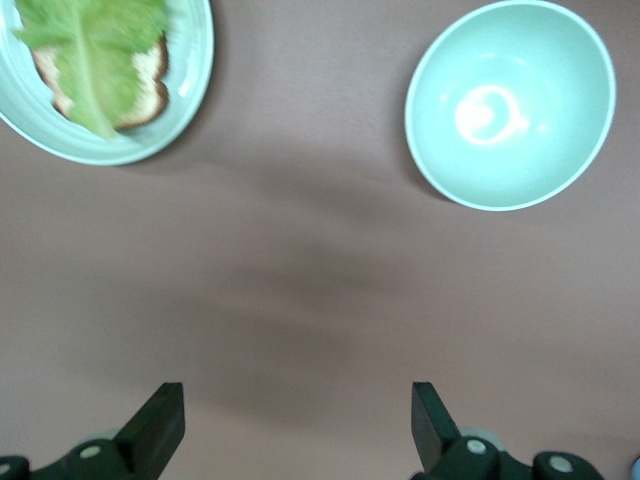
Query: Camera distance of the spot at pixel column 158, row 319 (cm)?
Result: It's about 38.3 cm away.
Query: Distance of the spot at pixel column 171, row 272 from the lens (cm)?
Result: The spot at pixel column 171, row 272 sits about 36.7 cm away.
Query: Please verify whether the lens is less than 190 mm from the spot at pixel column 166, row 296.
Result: No
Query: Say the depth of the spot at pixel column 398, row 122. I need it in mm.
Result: 315 mm.
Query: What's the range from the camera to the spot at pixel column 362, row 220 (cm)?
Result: 34.1 cm, roughly.
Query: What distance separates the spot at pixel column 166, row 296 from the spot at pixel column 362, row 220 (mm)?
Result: Approximately 203 mm.
